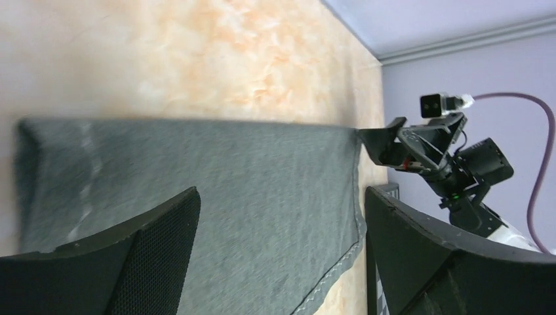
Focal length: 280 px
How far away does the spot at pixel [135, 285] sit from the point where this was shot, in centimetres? Depth: 8.3cm.
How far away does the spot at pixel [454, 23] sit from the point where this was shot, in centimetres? Depth: 63.3cm.
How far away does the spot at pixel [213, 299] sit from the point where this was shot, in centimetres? Depth: 22.9cm.
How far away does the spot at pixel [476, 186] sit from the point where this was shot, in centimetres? Depth: 45.2cm.
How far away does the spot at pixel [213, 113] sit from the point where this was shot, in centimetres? Depth: 23.8cm.
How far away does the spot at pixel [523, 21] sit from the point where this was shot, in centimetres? Depth: 65.4cm.
